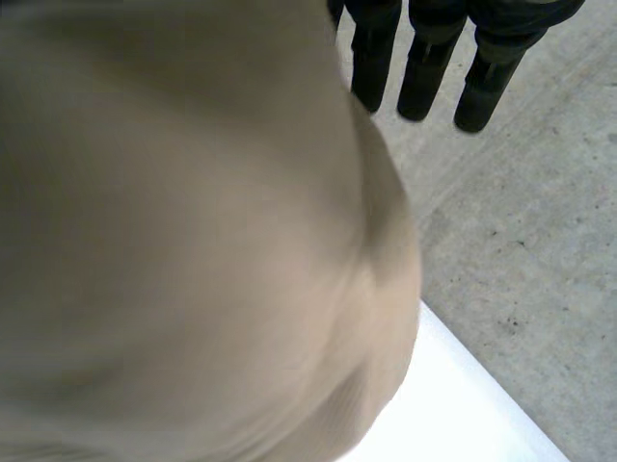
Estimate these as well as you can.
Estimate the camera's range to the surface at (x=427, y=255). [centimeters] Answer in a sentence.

Seen from the camera, the surface at (x=427, y=255) lies at a depth of 61.7 cm.

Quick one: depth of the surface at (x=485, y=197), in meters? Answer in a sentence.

The surface at (x=485, y=197) has a depth from the camera of 0.588 m.

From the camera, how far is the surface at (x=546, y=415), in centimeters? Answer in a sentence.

The camera is separated from the surface at (x=546, y=415) by 51.8 cm.

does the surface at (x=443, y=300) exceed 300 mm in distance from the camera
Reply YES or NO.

YES

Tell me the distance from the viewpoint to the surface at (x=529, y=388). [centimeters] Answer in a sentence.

From the lens, the surface at (x=529, y=388) is about 53.0 cm away.

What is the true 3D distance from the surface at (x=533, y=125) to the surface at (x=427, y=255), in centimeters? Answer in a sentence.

The straight-line distance between the surface at (x=533, y=125) and the surface at (x=427, y=255) is 25.3 cm.

